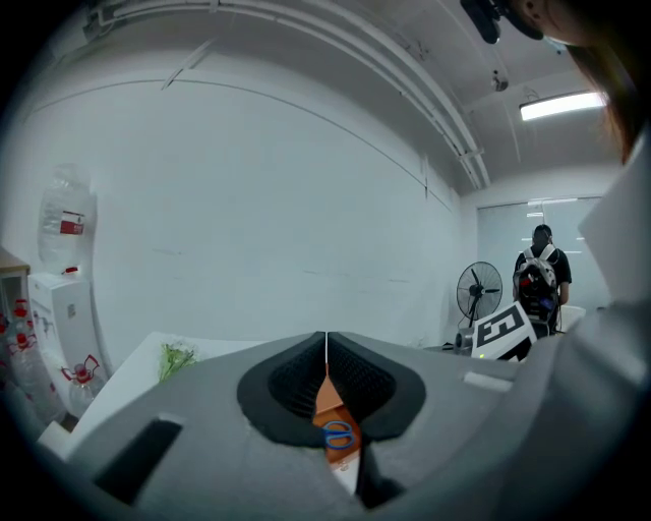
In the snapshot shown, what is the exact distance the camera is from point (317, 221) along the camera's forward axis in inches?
34.72

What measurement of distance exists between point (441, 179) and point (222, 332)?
2.863m

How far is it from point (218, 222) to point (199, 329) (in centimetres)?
53.6

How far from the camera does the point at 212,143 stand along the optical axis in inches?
22.92

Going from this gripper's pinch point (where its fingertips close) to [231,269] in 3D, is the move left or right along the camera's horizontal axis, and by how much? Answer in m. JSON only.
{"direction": "left", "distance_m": 0.467}

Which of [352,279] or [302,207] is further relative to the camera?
[352,279]

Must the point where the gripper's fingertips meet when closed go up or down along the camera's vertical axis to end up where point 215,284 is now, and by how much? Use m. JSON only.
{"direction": "down", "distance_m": 0.071}

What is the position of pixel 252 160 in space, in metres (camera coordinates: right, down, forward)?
(-0.394, -0.527, 0.694)

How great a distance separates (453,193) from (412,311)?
2054mm

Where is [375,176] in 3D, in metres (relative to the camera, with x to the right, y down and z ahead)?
(0.391, -0.652, 1.104)

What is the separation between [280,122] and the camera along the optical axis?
2.441ft

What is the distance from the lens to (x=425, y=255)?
1.457 meters

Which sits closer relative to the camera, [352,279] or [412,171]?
[352,279]

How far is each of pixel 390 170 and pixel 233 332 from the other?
5.359 feet

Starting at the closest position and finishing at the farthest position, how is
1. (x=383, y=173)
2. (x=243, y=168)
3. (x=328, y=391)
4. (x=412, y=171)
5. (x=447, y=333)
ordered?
(x=328, y=391), (x=243, y=168), (x=383, y=173), (x=412, y=171), (x=447, y=333)

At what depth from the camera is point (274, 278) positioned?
0.772 metres

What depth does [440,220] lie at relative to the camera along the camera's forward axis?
1.658 metres

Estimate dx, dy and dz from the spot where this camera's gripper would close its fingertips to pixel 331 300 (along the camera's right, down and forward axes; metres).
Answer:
(0.020, 0.208, 0.821)

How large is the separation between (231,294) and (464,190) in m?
3.450

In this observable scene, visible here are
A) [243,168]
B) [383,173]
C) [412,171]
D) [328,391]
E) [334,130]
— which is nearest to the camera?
[328,391]

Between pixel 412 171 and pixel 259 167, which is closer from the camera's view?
pixel 259 167

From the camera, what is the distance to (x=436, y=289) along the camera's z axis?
162.0 cm

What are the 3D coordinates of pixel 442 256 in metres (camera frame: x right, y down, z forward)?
(1.480, -0.021, 1.683)

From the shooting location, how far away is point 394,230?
1199mm

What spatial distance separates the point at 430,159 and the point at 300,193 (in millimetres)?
1985

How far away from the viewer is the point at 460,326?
5.835 feet

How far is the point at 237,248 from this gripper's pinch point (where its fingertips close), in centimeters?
73.1
